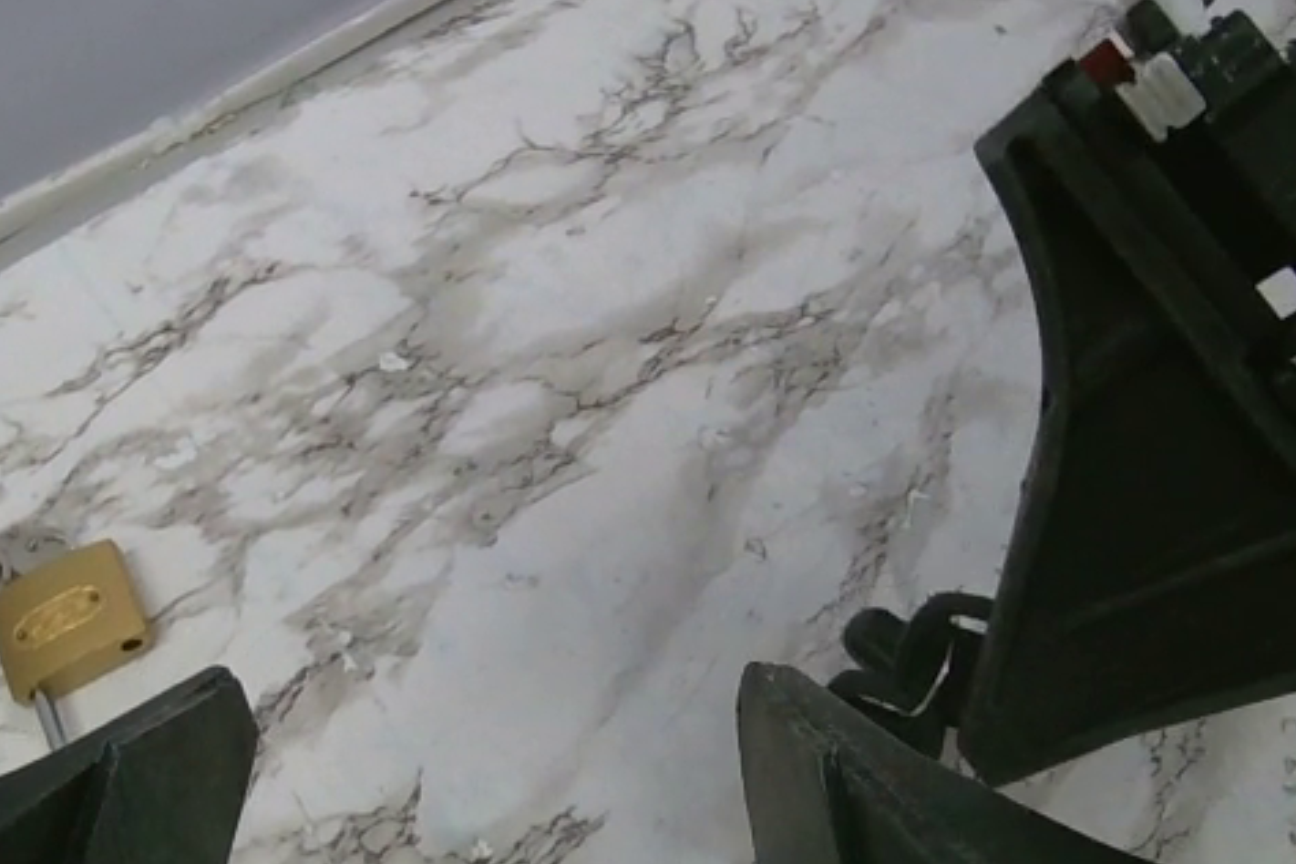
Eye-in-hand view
For a two-finger grasp, how wide is the brass padlock, in centimeters?
4.7

